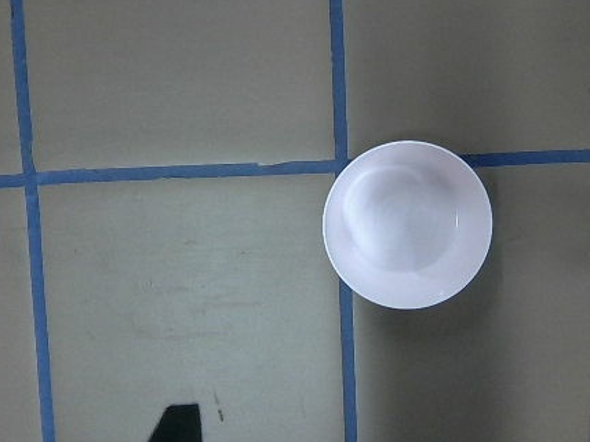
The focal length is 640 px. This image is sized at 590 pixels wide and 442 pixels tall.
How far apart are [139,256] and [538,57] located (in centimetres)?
33.9

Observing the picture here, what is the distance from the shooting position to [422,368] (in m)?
0.499

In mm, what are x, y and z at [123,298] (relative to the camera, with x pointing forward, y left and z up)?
(511, 132, -59)

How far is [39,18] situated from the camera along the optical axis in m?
0.488

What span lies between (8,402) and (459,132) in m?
0.410

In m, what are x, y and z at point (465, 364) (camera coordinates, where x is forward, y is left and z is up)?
(0.496, -0.132, -0.112)

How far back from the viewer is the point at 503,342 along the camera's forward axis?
1.611 ft

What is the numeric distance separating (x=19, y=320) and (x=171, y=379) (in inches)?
4.98

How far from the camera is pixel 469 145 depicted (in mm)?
474

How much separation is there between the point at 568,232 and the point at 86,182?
371 millimetres

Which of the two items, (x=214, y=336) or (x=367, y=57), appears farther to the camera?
(x=214, y=336)

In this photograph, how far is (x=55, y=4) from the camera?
0.485 meters

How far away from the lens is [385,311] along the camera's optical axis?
0.496 meters

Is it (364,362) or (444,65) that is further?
(364,362)

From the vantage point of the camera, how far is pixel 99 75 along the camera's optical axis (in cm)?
49.0

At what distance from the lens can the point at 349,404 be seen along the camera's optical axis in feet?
1.664

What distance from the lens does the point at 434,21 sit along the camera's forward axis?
0.464 m

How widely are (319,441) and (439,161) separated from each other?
240 millimetres

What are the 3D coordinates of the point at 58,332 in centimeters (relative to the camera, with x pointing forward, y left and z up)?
(51.9, 18.3, -8.6)

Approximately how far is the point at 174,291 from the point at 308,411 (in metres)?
0.140

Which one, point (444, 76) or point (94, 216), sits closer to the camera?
point (444, 76)
